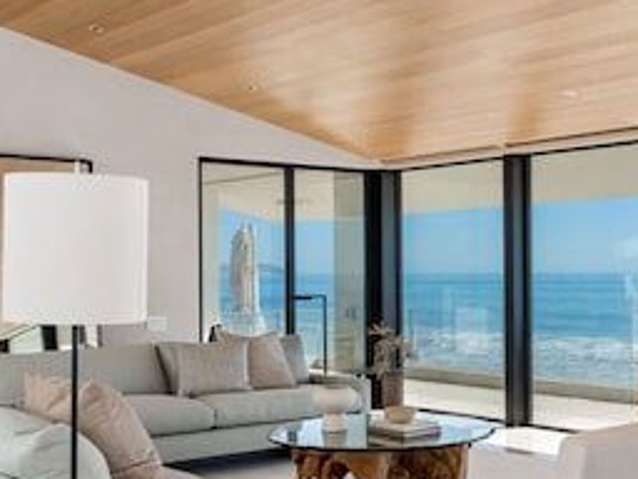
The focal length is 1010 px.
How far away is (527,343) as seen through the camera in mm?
8556

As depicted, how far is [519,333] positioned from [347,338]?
1.85 metres

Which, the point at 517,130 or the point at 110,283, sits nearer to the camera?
the point at 110,283

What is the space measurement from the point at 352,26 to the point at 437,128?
2295mm

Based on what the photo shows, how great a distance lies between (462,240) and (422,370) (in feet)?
4.33

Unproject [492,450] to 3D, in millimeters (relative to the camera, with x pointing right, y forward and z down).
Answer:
(1286, 7342, 1569)

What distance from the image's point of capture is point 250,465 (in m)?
6.94

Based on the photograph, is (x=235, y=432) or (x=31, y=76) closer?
(x=235, y=432)

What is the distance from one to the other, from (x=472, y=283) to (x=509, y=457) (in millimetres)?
2343

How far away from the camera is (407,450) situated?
16.5ft

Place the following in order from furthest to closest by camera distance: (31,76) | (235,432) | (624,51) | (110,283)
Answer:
(31,76)
(235,432)
(624,51)
(110,283)

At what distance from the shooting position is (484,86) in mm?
6701

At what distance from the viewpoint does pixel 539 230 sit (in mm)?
8467

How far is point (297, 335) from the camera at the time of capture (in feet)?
28.1

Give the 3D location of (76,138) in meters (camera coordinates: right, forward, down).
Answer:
(-1.81, 8.08, -0.75)

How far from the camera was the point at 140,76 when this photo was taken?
8.32 m

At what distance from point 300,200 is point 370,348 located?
161cm

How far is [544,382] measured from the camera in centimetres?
842

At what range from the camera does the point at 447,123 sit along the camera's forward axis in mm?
7888

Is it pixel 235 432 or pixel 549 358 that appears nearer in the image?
pixel 235 432

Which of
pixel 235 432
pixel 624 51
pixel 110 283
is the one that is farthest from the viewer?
pixel 235 432

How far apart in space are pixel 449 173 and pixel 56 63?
3481 mm

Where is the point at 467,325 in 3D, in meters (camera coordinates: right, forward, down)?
(1.35, 9.09, 0.78)
